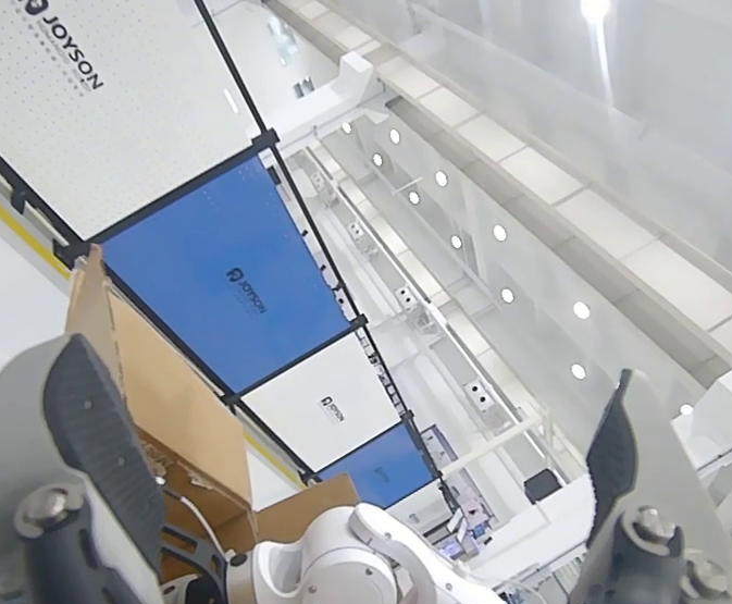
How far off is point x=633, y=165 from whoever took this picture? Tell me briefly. Maybe 18.9 feet.
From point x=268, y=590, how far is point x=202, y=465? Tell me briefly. Straight line: 0.6 feet.
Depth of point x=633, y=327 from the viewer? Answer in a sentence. The depth is 19.5 feet.
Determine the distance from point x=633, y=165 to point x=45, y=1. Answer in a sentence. I'd say 18.4 feet.
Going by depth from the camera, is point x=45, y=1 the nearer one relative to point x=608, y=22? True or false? true
